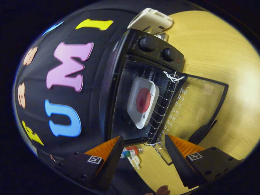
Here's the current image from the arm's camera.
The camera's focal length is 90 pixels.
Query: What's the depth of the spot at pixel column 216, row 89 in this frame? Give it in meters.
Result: It's about 0.128 m away.
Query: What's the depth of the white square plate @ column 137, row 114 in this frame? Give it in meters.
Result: It's about 0.277 m away.
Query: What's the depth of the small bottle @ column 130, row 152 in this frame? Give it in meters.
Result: It's about 0.326 m away.
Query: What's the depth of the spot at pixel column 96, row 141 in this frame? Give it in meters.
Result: It's about 0.653 m away.
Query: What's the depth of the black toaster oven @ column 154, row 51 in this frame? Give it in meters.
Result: It's about 0.156 m away.
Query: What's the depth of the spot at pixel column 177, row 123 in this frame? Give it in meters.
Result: It's about 0.223 m away.
